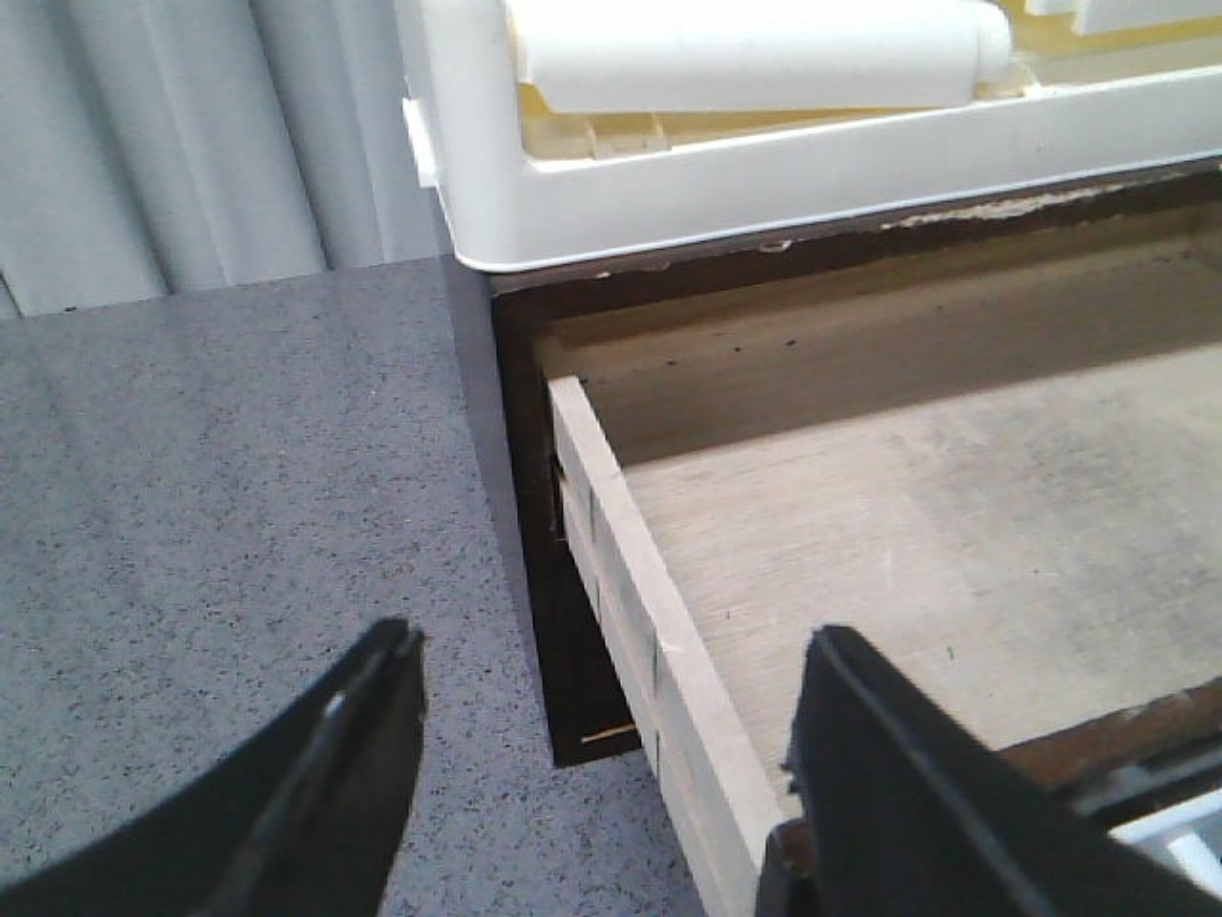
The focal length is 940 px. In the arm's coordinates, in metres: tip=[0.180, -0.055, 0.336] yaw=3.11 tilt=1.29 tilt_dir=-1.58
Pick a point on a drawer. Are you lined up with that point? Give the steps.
Drawer: at (951, 449)
Going straight down, the gripper lands: below the image
Gap right in the image ≈ 0.113 m
Gap up in the image ≈ 0.186 m
Image right, in the arm's axes = (cos(yaw), sin(yaw)) = (cos(3.11), sin(3.11)) = (-1.000, 0.032)
Image up, in the arm's axes = (-sin(yaw), cos(yaw)) = (-0.032, -1.000)
Move = gap right × image right + gap up × image up = 0.113 × (-1.000, 0.032) + 0.186 × (-0.032, -1.000) = (-0.119, -0.182) m
Target = tip + move = (0.180, -0.055) + (-0.119, -0.182) = (0.061, -0.237) m
Distance to move = √((-0.119)² + (-0.182)²) = 0.217 m
Lined up (within 0.02 m)? 0.217 ≥ 0.02, so no
